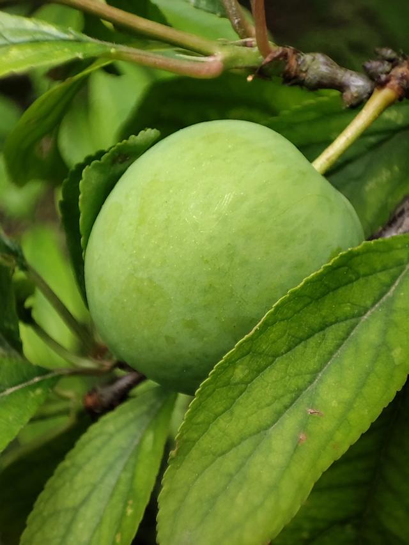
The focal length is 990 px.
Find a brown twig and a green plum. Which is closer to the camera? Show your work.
Brown twig: at (111, 393), depth: about 17.2 cm
Green plum: at (208, 245), depth: about 12.6 cm
Comparison: 12.6 < 17.2
Answer: green plum
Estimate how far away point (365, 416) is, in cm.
12.3
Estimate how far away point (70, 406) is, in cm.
18.2
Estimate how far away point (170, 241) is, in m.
0.127
